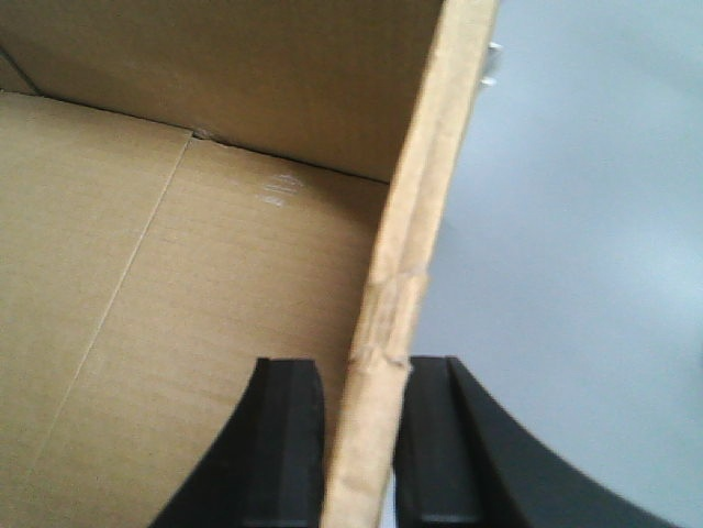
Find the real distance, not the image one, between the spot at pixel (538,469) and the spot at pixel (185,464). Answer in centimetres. 23.3 cm
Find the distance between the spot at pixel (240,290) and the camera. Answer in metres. 0.298 m
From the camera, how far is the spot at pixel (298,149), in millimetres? 305 mm
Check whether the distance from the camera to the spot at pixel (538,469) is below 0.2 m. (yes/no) Yes
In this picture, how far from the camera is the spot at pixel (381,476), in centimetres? 8.8 cm
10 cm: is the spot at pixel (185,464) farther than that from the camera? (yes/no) Yes
